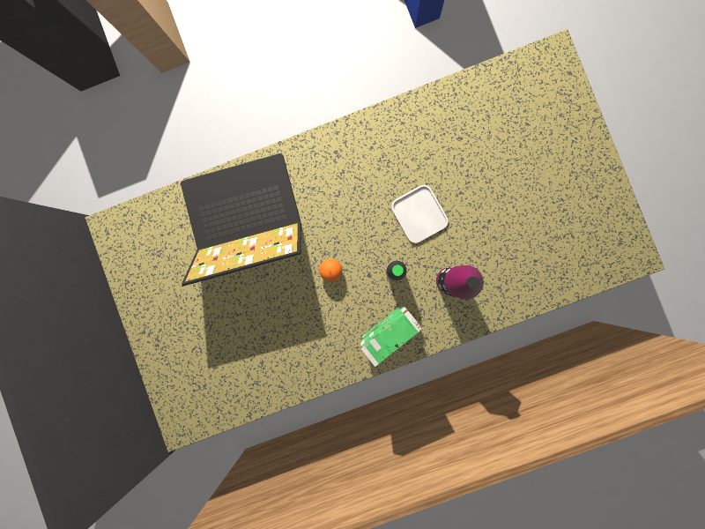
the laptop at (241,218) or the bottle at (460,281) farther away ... laptop
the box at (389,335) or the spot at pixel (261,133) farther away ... spot at pixel (261,133)
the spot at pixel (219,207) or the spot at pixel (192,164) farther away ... spot at pixel (192,164)
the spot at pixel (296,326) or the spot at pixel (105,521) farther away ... spot at pixel (105,521)
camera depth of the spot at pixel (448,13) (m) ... 2.02
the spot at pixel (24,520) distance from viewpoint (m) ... 2.05
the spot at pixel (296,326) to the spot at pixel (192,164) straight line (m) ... 1.10
